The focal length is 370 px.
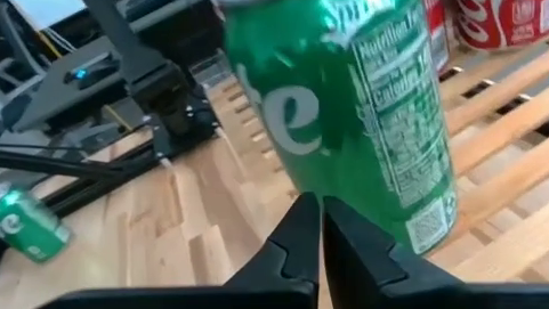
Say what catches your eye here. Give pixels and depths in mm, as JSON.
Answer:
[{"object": "green can", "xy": [354, 99], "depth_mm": 118}]

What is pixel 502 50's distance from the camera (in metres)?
0.23

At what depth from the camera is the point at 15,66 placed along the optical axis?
9.615 feet

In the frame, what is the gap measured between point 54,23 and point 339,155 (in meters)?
3.26

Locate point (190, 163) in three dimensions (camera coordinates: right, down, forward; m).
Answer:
(-0.140, 0.015, 0.629)

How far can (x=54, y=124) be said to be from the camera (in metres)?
0.99

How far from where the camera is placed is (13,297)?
547mm

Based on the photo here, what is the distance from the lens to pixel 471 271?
145 millimetres

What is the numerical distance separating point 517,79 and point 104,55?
116.0cm

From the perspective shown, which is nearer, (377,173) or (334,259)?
(334,259)

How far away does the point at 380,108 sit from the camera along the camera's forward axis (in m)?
0.12

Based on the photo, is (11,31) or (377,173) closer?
(377,173)

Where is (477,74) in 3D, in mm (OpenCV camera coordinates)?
(132, -52, 233)

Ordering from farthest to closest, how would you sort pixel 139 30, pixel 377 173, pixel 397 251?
1. pixel 139 30
2. pixel 377 173
3. pixel 397 251

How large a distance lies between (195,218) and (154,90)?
0.722 ft

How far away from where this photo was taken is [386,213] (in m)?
0.15

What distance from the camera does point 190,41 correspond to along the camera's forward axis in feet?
3.28

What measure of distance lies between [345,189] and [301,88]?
0.157 ft
